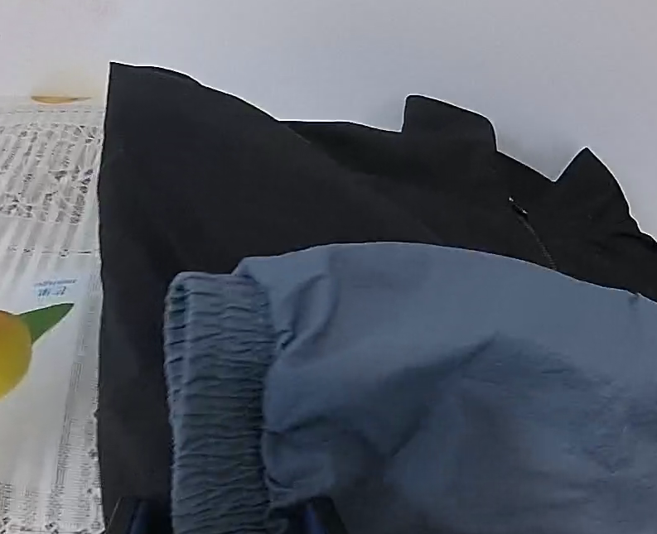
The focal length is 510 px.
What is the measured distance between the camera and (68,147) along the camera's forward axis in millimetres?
244

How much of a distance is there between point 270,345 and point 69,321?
91mm

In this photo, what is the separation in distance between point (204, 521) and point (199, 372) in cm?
3.2

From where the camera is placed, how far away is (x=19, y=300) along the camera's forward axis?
162 mm

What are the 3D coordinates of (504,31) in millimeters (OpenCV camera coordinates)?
(131, -171, 323)

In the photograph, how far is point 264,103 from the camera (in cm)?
33.2

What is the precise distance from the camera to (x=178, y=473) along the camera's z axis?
95 millimetres

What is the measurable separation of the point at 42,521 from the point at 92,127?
225 mm

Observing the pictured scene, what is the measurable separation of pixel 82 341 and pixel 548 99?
367mm

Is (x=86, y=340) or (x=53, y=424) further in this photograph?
(x=86, y=340)

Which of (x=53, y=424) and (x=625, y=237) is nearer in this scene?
(x=53, y=424)

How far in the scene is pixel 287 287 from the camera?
0.12m

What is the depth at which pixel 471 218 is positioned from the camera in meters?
0.28

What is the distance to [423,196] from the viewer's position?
27.9 cm

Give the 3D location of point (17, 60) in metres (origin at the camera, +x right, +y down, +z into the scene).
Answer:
(-0.188, -0.147, 0.268)

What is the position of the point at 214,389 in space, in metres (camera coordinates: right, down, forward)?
(-0.024, 0.026, 0.106)

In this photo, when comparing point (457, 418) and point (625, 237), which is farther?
point (625, 237)

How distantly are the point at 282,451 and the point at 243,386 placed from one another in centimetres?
1.7

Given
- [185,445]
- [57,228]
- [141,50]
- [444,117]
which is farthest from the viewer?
[444,117]

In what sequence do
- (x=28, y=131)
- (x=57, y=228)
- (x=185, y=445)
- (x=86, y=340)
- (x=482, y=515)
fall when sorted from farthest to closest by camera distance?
(x=28, y=131) > (x=57, y=228) > (x=86, y=340) > (x=482, y=515) > (x=185, y=445)

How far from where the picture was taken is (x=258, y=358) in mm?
113

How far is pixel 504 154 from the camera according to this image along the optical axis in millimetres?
387

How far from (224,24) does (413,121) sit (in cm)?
13.9
